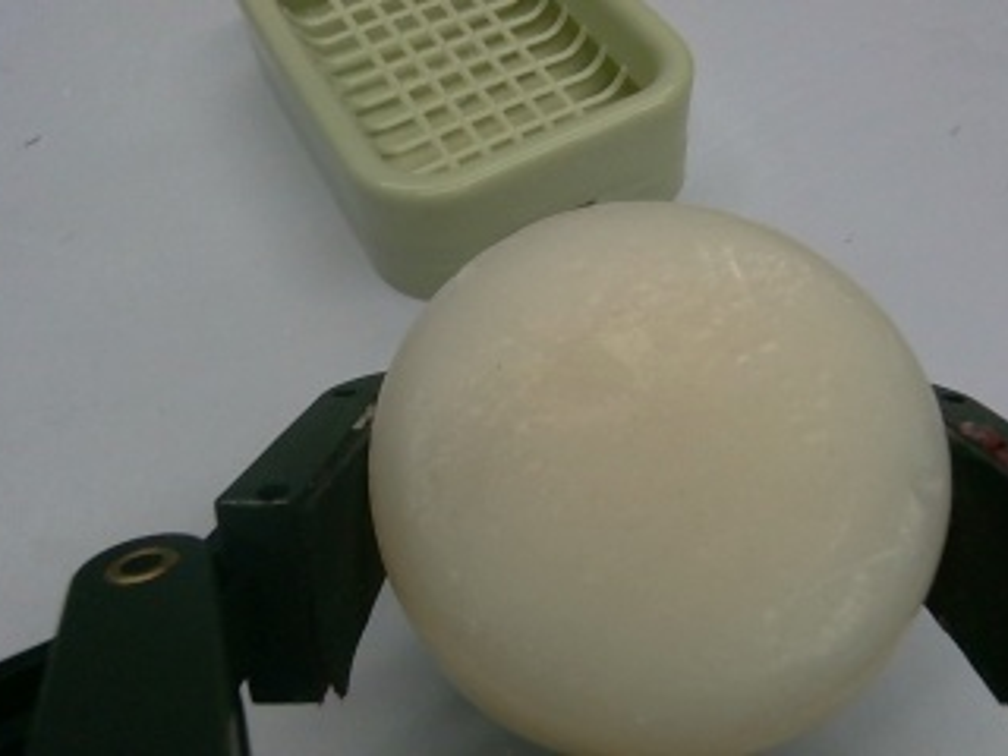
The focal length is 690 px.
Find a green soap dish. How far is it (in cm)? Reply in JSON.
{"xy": [489, 111], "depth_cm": 17.0}
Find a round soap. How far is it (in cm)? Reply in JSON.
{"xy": [659, 470], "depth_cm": 6.8}
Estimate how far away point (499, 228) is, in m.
0.150
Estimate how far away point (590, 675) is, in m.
0.063
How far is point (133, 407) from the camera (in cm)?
14.9
